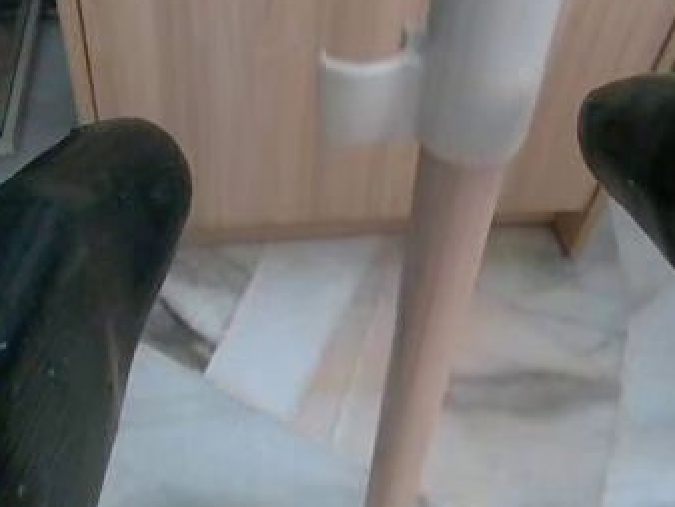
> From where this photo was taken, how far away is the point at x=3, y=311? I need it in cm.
6.2 centimeters
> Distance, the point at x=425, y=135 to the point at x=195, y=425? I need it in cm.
77.3 centimeters
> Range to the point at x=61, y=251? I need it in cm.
6.8 centimeters
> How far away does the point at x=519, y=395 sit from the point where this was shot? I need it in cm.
91.8 centimeters
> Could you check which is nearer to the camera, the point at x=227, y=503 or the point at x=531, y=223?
the point at x=227, y=503
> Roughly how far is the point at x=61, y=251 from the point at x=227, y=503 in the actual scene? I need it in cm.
78.8 centimeters
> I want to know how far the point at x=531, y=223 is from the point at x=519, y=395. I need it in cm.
23.9 centimeters
